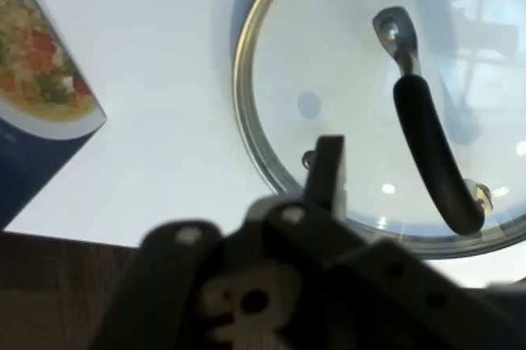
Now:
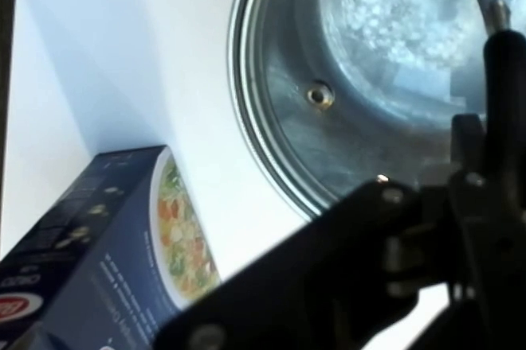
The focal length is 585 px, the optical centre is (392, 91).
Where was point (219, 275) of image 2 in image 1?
[100, 105]
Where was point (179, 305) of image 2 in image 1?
out of view
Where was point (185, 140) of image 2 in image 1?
out of view
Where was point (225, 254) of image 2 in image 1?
[96, 66]
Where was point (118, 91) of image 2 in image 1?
out of view
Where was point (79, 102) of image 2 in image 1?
out of view
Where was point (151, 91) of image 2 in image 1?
out of view
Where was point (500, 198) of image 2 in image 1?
on the gripper
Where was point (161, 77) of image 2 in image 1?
out of view
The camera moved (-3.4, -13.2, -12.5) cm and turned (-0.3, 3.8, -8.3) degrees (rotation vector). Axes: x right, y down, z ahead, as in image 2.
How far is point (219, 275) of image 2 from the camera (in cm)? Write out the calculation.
Same point in image 1: (100, 105)
Lens distortion: small
Without the rotation = (100, 105) rotated by (0.3, -3.8, 8.3) degrees = (51, 56)
Disparity in y = 56 - 275 = -219 px
Pixels from centre = 56 - 91 = -35 px
Depth = (focal length * move down - pixels from centre * move ahead) / disparity = (585 * (-13.2) - (-35) * (-12.5)) / (-219) = (-7722 - 437.5) / (-219) = -8159.5 / (-219) = 37.3 cm
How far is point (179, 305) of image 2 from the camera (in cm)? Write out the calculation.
Same point in image 1: out of view, so can't triangulate
Estimated depth ~ 31.6 cm
